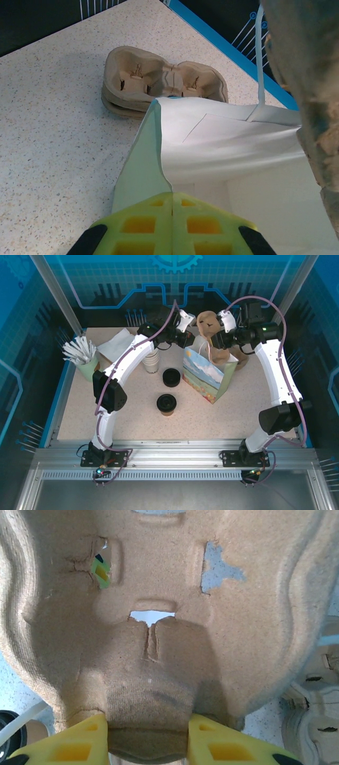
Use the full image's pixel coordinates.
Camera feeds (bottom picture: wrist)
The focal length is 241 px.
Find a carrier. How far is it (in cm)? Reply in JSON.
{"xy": [150, 581], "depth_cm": 11.0}
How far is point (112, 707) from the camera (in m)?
0.084
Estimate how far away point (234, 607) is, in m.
0.094
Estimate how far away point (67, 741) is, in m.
0.071
